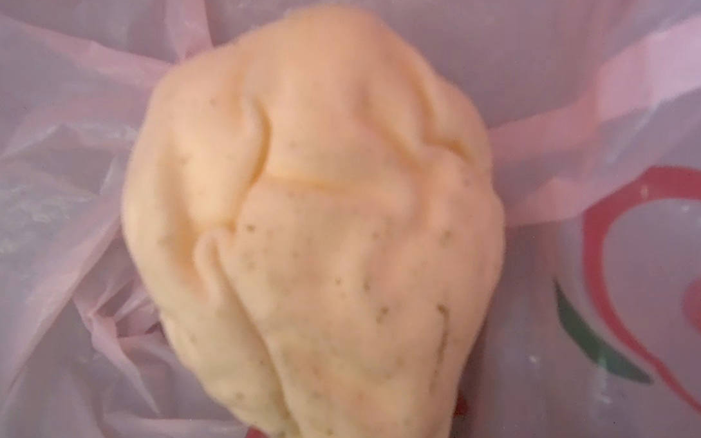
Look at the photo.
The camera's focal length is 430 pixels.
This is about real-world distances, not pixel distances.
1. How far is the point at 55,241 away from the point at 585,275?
Approx. 166 mm
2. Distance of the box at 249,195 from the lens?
Not visible
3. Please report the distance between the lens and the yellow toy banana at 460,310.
No yellow toy banana in this image
